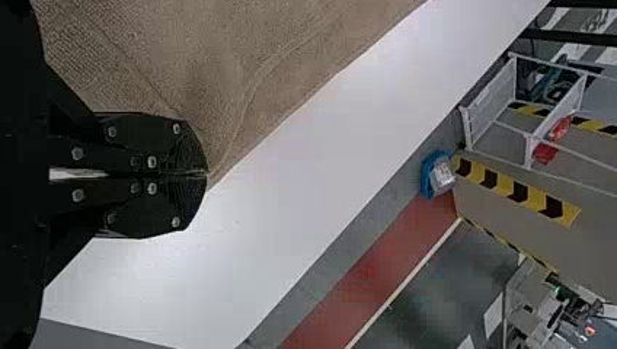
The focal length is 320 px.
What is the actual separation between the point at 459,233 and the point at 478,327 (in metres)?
3.94

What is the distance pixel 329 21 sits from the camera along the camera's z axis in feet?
0.98

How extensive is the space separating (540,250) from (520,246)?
0.577 feet

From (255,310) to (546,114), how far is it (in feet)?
8.03

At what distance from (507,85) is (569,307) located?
29.199 feet

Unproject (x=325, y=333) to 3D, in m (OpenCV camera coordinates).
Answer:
(0.087, 1.167, 2.283)

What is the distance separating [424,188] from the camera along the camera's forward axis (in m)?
2.12

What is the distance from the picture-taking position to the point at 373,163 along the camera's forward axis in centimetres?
43.2

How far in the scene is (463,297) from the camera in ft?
13.79

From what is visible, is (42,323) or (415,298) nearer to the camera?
(42,323)

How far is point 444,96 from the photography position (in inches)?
18.43

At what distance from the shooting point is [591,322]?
8282mm

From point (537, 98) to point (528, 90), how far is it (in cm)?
11.5

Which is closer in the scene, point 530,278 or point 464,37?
point 464,37

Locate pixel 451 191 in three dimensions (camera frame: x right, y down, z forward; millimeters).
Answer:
(1111, 145, 2526)

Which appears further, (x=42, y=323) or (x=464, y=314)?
(x=464, y=314)

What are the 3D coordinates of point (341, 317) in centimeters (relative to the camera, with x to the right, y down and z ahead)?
(20.6, 106.9, 232.6)

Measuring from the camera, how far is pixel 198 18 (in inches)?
9.24

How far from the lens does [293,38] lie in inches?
11.31

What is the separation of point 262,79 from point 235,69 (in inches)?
1.14

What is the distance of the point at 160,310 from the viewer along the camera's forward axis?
1.061ft

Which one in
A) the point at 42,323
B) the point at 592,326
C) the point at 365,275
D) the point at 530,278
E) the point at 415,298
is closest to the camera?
the point at 42,323

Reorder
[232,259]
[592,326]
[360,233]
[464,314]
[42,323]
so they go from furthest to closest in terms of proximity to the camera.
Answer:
[592,326]
[464,314]
[360,233]
[42,323]
[232,259]
